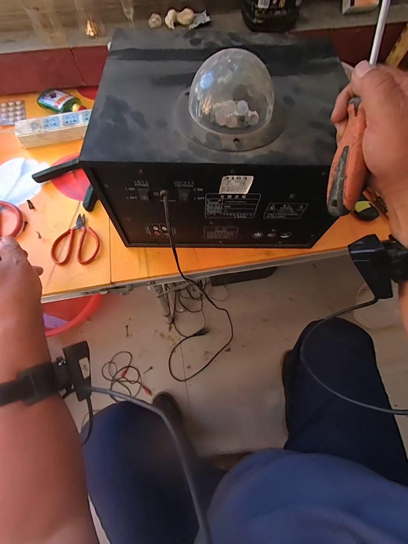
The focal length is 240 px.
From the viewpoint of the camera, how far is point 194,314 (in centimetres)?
91.6

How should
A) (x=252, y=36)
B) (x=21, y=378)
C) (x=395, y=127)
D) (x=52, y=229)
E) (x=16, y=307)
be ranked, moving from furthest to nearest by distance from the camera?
(x=52, y=229), (x=252, y=36), (x=16, y=307), (x=21, y=378), (x=395, y=127)

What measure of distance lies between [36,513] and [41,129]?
24.43 inches

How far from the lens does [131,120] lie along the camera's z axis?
0.925 ft

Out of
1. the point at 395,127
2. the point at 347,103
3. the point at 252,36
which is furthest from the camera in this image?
the point at 252,36

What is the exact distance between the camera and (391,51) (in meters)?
0.607

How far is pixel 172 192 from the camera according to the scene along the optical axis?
302 mm

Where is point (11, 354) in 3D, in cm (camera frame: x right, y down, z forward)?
(-21.0, 8.9, 25.6)

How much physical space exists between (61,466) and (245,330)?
72.0 cm

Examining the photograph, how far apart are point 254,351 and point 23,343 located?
73.5cm

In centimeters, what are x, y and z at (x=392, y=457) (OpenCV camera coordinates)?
(30.7, 30.1, 38.3)

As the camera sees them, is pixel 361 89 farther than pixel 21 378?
No

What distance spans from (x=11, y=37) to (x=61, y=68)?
11.4 cm

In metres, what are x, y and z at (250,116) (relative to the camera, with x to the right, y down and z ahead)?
(0.050, -0.167, 0.253)

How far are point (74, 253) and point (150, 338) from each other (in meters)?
0.545

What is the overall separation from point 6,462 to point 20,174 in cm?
51.1

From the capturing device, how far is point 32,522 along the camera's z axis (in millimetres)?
194

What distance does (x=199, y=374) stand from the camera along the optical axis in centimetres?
85.5

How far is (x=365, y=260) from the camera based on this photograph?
0.810 ft

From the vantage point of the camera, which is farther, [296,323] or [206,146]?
[296,323]

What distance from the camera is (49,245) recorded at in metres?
0.426

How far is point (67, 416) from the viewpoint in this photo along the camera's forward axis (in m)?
0.274

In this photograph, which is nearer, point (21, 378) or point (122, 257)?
point (21, 378)
